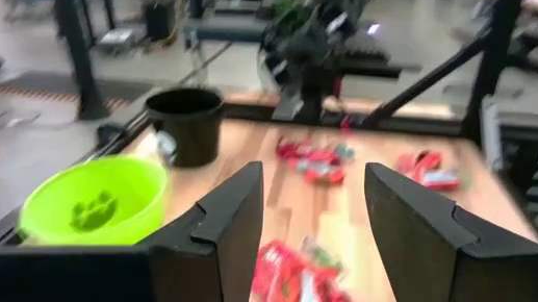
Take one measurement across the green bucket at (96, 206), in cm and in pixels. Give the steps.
Physical size ≈ 14.9 cm
Edges: (26, 201), (162, 199)
Apparent size = sqrt((162 - 26)^2 + (201 - 199)^2) = 136 px
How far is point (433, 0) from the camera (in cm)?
543.3
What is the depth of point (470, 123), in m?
0.732
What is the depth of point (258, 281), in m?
0.410
